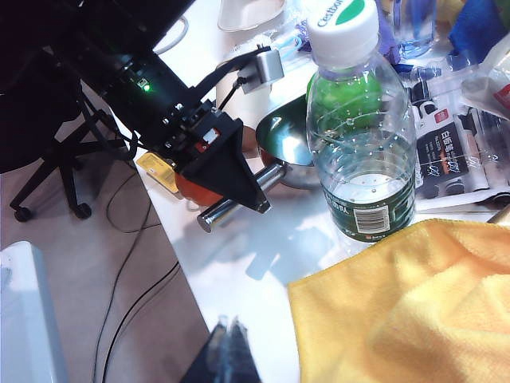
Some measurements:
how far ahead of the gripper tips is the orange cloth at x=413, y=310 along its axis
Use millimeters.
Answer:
87 mm
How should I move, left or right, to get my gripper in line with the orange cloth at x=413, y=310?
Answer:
right
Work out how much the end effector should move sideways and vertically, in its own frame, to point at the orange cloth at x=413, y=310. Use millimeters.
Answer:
98 mm right, 92 mm down
